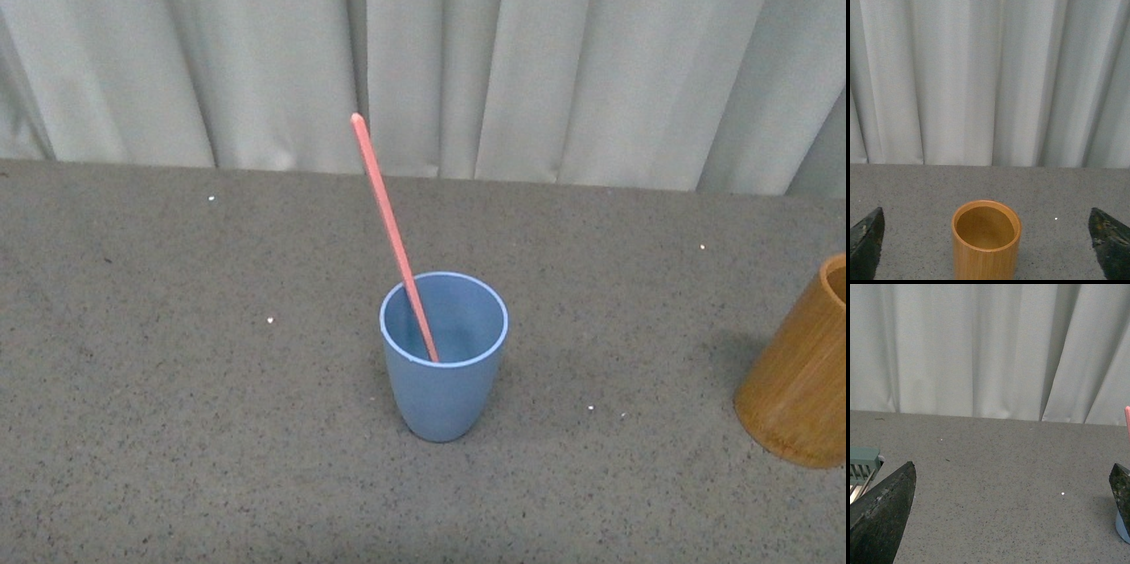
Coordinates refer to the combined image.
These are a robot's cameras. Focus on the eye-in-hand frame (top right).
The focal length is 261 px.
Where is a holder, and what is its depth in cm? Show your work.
Position in the image: (986, 260)
Edges: (953, 254), (1017, 254)
Apparent size = 1017 - 953 = 64 px
True size ≈ 7.5 cm
Depth = focal length · true size / apparent size = 261 · 7.5 / 64 = 30.6 cm
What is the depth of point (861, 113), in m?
0.608
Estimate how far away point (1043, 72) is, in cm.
53.3
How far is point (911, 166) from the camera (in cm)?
63.9
